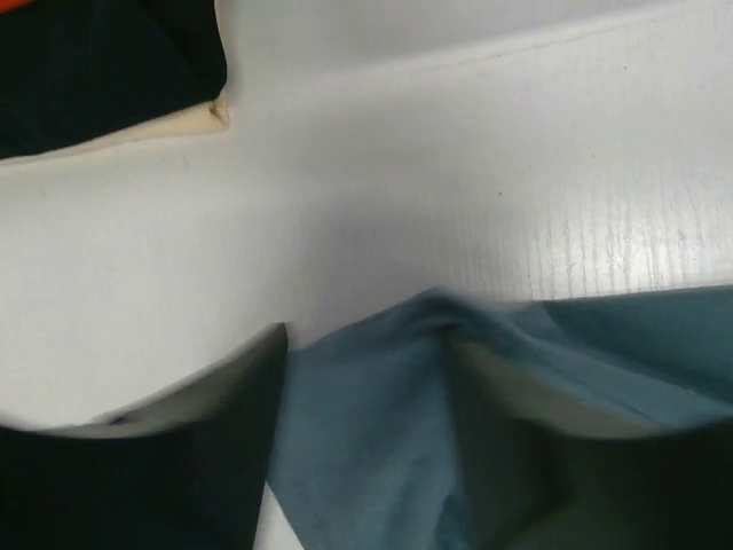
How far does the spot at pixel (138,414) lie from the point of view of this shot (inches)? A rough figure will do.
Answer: 3
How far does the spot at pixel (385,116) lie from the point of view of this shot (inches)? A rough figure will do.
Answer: 8
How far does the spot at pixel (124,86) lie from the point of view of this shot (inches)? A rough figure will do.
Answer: 7
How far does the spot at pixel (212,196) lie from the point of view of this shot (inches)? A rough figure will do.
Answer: 9
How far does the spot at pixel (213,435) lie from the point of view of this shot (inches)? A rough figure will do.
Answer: 3
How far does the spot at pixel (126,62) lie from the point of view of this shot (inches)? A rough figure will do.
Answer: 7
